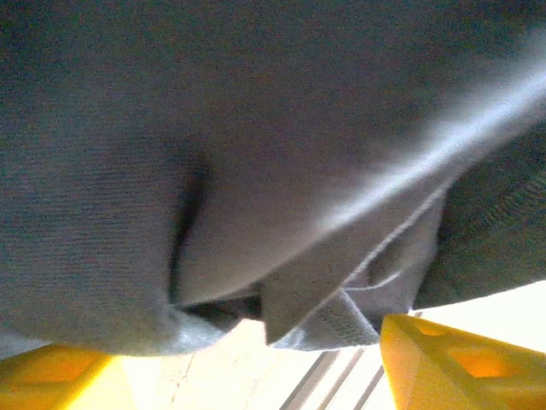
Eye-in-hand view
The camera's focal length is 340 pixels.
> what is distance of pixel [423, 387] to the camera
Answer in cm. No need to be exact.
7
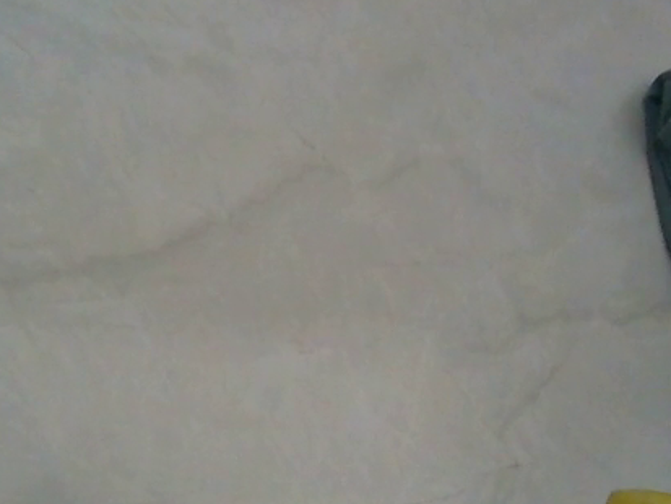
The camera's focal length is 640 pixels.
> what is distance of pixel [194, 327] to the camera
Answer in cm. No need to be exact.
28
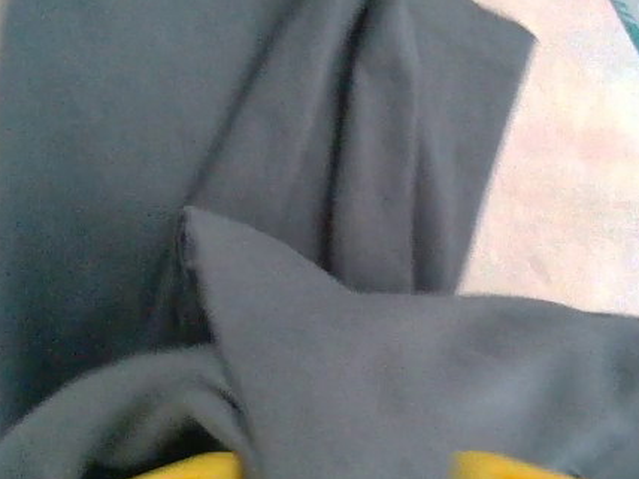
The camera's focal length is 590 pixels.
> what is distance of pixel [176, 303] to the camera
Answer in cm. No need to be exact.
22
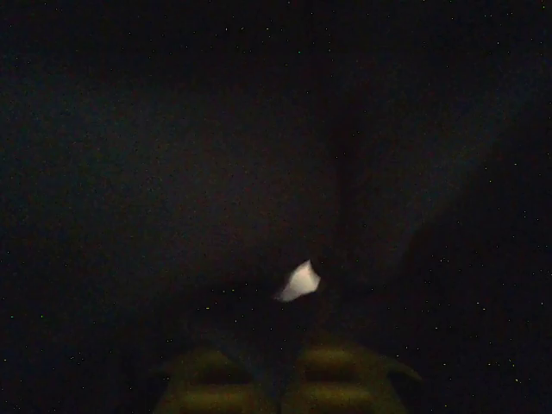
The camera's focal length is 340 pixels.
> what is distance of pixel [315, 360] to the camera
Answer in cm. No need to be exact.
7
